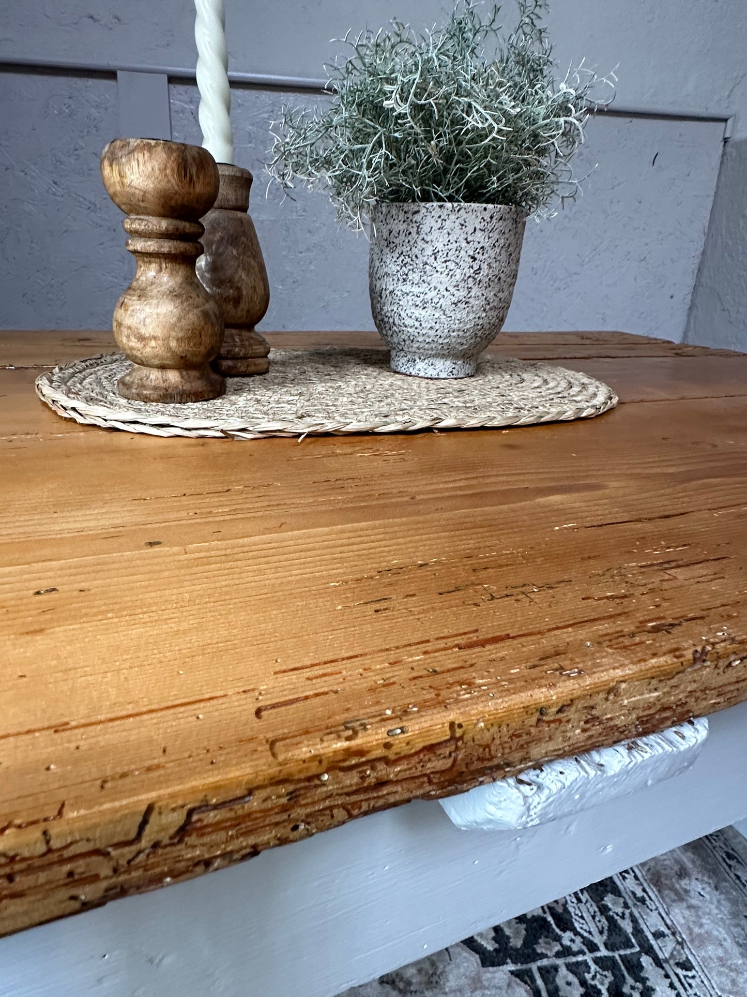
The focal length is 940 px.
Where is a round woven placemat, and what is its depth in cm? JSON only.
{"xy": [331, 396], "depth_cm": 67.5}
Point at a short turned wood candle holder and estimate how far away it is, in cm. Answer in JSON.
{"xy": [165, 270], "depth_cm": 58.6}
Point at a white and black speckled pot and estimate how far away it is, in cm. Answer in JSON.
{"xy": [442, 281], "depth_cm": 68.7}
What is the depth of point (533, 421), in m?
0.642
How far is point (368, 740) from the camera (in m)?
0.343
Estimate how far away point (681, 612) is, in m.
0.409
